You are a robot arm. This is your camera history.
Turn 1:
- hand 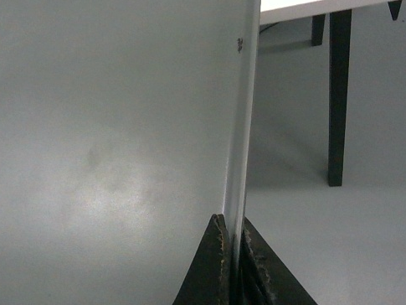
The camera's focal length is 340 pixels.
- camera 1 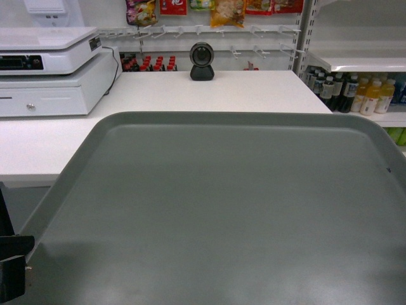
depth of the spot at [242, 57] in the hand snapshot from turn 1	126 millimeters
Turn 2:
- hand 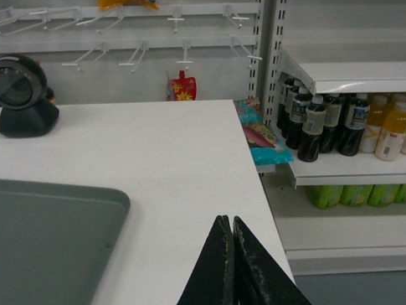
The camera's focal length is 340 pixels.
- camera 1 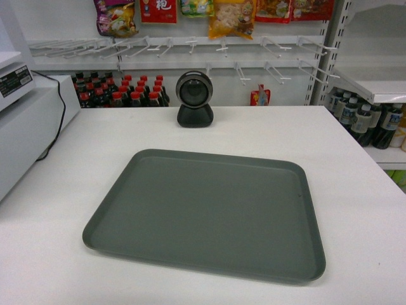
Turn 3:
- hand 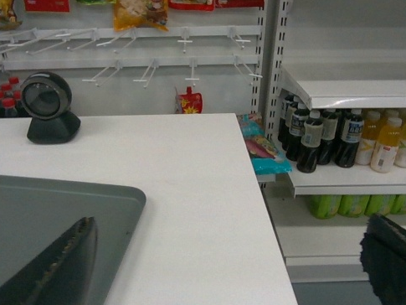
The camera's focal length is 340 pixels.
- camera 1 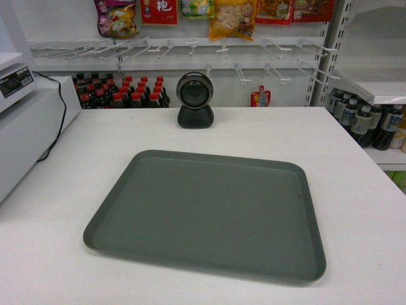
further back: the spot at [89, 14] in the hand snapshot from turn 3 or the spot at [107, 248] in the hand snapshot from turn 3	the spot at [89, 14] in the hand snapshot from turn 3
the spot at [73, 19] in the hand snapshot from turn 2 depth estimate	990 millimeters
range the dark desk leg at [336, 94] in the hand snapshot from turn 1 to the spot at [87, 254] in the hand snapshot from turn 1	745 millimeters
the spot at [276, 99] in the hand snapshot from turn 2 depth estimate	1174 millimeters
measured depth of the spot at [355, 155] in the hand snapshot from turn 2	1050 millimeters
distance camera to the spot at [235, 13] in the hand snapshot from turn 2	1015 millimeters
